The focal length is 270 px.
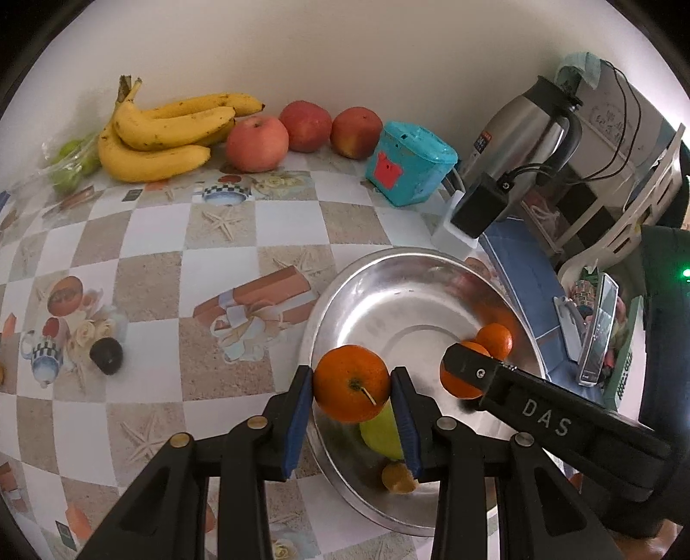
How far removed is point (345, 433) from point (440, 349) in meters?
0.115

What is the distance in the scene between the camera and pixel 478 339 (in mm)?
225

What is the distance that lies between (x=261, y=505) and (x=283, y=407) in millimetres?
41

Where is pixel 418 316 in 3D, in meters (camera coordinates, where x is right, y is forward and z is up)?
(0.062, 0.234, -0.012)

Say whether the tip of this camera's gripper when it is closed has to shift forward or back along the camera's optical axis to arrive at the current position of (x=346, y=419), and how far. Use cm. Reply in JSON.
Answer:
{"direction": "back", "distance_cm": 1.9}

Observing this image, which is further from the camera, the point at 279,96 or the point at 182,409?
the point at 279,96

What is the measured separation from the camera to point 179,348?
158 millimetres

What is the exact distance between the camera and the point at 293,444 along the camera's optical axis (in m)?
0.074

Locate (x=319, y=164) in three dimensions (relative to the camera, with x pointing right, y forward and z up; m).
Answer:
(-0.039, 0.309, 0.180)

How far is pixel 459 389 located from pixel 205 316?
190mm

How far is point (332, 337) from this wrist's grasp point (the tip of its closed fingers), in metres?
0.058

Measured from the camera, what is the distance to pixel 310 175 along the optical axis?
0.288m

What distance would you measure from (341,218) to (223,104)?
0.213m

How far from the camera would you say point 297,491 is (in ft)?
0.454

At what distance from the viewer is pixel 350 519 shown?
0.136 m

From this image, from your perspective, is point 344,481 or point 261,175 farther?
point 261,175

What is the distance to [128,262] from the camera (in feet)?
0.551

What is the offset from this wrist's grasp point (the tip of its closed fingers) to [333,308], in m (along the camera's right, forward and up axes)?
(-0.011, 0.051, 0.031)

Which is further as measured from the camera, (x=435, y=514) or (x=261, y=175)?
(x=261, y=175)

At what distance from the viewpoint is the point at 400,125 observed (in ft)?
0.832

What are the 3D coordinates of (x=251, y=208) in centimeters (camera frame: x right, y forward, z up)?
(-9.6, 23.5, 9.2)

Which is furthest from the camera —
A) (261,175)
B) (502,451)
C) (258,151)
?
(261,175)

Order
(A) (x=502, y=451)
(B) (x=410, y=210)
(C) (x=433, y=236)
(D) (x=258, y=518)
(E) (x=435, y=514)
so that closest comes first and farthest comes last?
(D) (x=258, y=518) < (A) (x=502, y=451) < (E) (x=435, y=514) < (C) (x=433, y=236) < (B) (x=410, y=210)

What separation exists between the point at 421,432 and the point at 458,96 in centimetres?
52.9

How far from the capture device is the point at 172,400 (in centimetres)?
14.1

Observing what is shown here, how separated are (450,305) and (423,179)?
14.6cm

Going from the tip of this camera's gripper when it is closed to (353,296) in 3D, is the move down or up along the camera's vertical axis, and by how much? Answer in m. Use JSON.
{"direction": "up", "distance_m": 0.040}
